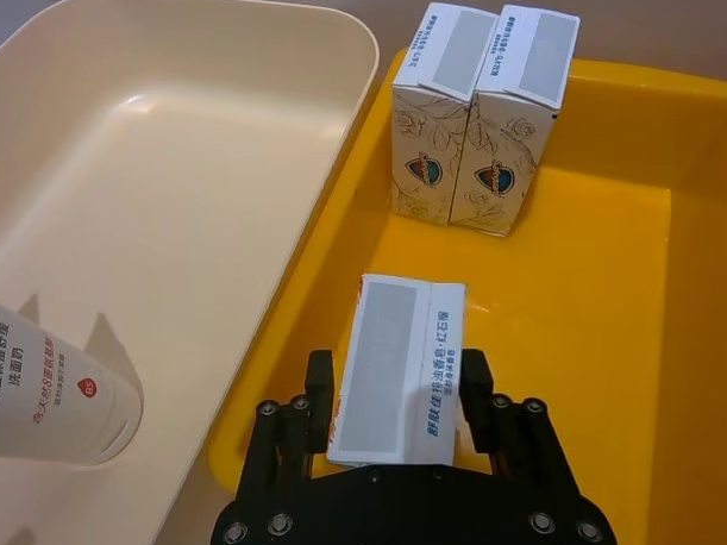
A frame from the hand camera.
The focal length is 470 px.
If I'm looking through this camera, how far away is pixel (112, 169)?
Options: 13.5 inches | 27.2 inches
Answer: 13.5 inches
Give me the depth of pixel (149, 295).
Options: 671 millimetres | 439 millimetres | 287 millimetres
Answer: 287 millimetres
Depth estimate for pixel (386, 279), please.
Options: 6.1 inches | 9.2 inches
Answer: 6.1 inches
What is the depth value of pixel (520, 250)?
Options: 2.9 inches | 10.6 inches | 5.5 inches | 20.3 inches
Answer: 10.6 inches
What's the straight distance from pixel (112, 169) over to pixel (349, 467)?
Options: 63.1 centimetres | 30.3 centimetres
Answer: 30.3 centimetres
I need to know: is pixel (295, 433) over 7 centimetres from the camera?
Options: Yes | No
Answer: Yes
